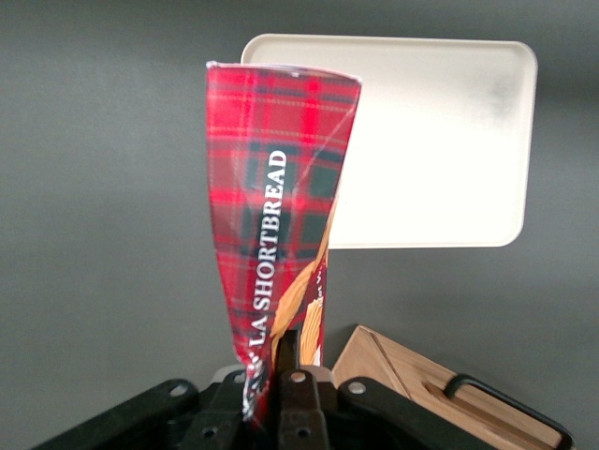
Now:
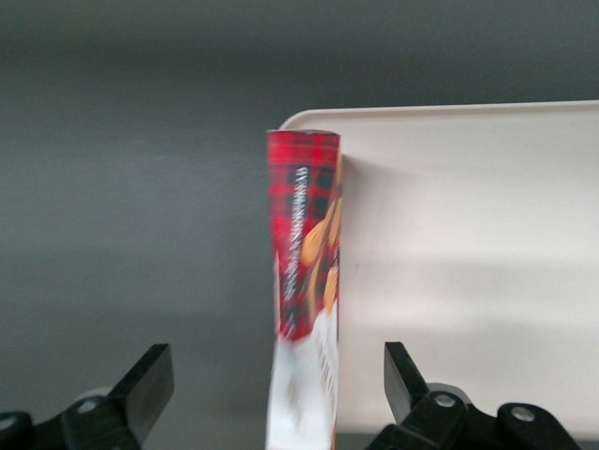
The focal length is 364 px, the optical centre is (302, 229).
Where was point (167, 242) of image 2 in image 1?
[165, 124]
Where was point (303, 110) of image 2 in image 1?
[262, 34]
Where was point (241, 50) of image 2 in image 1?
out of view
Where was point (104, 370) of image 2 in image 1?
[119, 218]
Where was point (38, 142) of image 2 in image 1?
[62, 46]
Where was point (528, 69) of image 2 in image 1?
[405, 16]
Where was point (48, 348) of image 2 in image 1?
[75, 202]
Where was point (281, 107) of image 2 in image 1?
[246, 31]
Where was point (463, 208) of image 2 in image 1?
[364, 106]
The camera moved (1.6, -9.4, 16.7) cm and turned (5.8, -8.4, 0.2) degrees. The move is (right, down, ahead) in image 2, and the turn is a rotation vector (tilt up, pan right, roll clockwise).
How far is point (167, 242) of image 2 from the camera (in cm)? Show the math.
Match in image 1: (165, 124)
Lens distortion: small
With the camera's turn undone = (165, 124) rotated by (-5.8, 8.4, -0.2) degrees = (225, 167)
Parallax in y = 167 - 242 = -75 px
Pixels from centre = 167 - 229 = -62 px
Depth = (focal length * move down - pixels from centre * move ahead) / parallax = (364 * (-9.4) - (-62) * 16.7) / (-75) = (-3421.6 - (-1035.4)) / (-75) = -2386.2 / (-75) = 31.8 cm
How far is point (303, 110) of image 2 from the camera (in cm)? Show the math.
Match in image 1: (262, 34)
Lens distortion: small
With the camera's turn undone = (262, 34) rotated by (-5.8, 8.4, -0.2) degrees = (316, 80)
Parallax in y = 80 - 110 = -30 px
Pixels from centre = 80 - 229 = -149 px
Depth = (focal length * move down - pixels from centre * move ahead) / parallax = (364 * (-9.4) - (-149) * 16.7) / (-30) = (-3421.6 - (-2488.3)) / (-30) = -933.3 / (-30) = 31.1 cm
